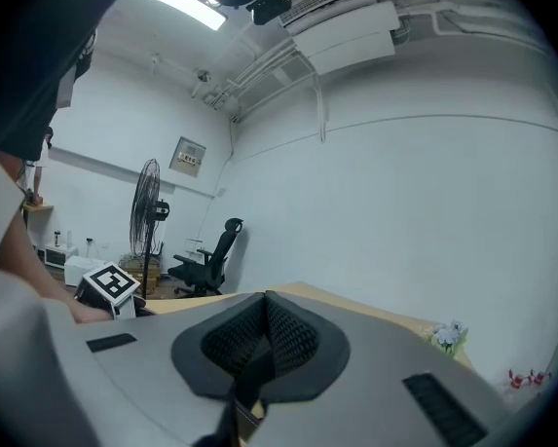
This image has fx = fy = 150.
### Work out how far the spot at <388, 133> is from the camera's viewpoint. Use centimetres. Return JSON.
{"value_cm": 87.2}

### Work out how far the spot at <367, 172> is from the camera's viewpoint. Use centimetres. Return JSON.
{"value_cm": 95.5}

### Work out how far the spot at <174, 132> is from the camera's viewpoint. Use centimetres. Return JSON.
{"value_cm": 160.6}

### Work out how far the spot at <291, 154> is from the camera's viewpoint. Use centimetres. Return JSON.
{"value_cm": 145.5}

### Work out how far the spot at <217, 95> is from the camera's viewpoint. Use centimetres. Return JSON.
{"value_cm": 169.4}

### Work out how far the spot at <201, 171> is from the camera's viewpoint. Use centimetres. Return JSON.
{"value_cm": 201.5}

